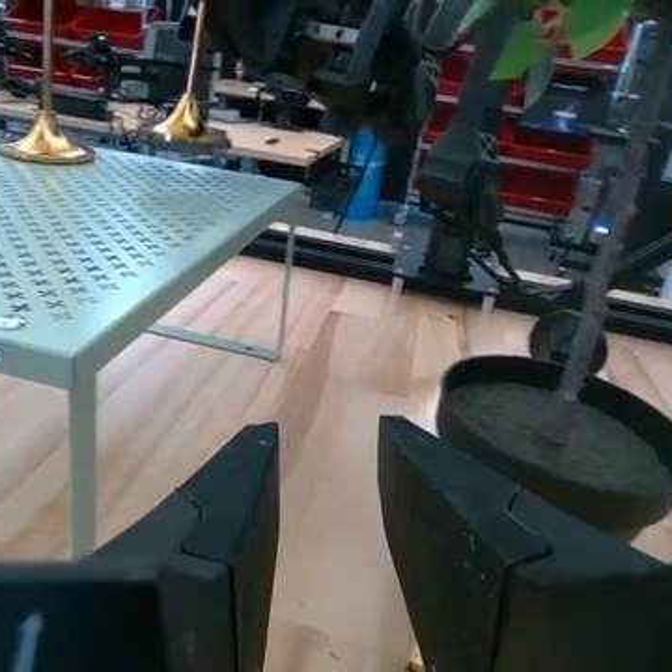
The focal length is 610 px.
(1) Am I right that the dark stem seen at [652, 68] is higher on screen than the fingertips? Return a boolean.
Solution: True.
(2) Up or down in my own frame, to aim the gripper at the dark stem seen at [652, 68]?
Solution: For pointing at the dark stem seen at [652, 68], the required vertical shift in the end effector's frame is up.
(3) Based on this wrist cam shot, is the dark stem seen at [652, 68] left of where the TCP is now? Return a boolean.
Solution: False
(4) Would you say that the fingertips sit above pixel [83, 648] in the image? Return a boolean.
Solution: True.
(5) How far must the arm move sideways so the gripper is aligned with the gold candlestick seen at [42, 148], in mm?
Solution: Roughly 175 millimetres to the left for the gold candlestick seen at [42, 148].
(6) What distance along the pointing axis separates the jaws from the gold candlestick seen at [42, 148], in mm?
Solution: Around 342 millimetres forward.
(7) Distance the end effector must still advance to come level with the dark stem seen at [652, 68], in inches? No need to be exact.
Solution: 6 inches more.
